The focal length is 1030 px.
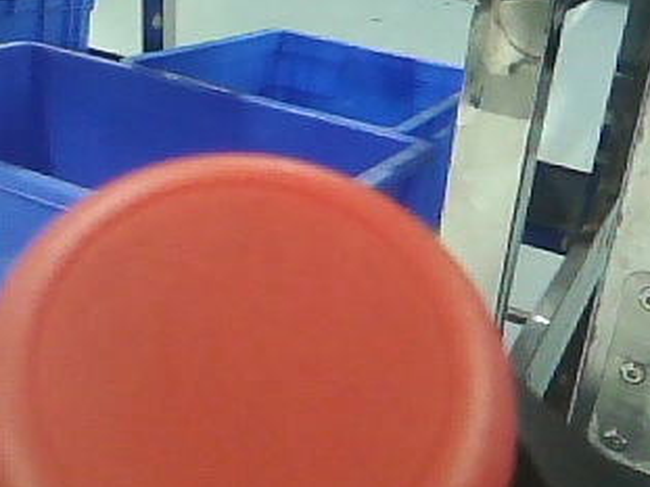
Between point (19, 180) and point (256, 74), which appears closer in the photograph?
point (19, 180)

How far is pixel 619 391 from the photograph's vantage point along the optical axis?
2.004 feet

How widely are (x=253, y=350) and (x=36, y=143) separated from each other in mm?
1081

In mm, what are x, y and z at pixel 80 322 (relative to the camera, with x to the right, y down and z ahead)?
(-18, 6, 75)

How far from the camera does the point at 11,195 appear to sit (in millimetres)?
712

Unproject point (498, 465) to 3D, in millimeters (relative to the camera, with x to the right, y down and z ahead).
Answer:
(12, 15, 77)

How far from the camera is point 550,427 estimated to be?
99 mm

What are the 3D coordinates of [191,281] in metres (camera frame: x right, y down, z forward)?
(-0.010, 0.003, 0.078)

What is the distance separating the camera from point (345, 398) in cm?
7.6

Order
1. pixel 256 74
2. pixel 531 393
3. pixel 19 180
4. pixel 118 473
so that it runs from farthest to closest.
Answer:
1. pixel 256 74
2. pixel 19 180
3. pixel 531 393
4. pixel 118 473

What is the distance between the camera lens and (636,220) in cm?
55.7

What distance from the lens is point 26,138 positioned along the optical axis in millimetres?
1101

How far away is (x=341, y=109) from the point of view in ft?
4.583

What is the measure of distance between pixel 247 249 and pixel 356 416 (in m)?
0.015

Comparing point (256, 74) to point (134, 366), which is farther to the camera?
point (256, 74)

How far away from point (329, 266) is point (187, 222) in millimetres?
12

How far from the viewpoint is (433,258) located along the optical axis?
0.084 meters

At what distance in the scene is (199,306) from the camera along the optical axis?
0.077 meters

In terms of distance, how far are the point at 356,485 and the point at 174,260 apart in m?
0.021

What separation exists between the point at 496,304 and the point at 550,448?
496mm

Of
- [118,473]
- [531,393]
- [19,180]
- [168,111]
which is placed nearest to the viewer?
[118,473]

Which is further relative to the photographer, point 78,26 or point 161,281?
point 78,26
